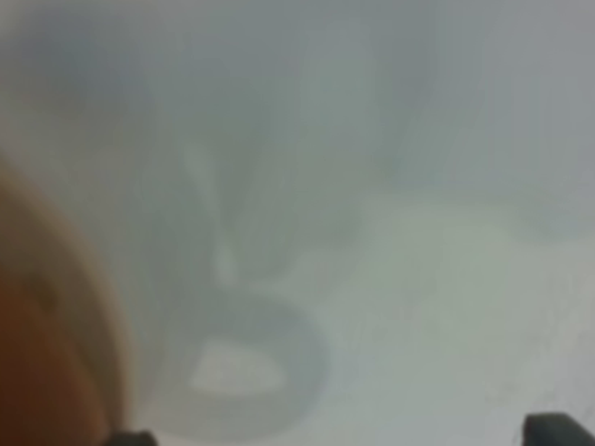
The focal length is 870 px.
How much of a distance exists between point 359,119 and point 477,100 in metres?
0.026

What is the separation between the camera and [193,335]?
7.35 inches

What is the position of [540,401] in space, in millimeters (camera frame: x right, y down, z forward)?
(57, 42, 205)

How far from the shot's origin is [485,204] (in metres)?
0.194

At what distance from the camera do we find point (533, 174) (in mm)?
193

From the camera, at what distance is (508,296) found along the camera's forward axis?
0.652 ft

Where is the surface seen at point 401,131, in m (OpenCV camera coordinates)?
(0.022, -0.020, 0.186)

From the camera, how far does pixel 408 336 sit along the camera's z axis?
0.196 metres

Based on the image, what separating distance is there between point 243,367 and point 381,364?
3.1 cm

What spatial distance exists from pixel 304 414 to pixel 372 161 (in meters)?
0.059

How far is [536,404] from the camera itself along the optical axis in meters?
0.205

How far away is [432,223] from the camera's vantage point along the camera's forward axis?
193 millimetres

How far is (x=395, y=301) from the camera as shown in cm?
19.4

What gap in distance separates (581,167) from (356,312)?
0.192 feet

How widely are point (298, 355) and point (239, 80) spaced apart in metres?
0.061

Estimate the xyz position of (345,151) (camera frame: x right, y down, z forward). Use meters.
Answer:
(0.010, -0.015, 0.185)

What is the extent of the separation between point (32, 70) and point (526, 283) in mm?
115

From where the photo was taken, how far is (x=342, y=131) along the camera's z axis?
0.184 meters
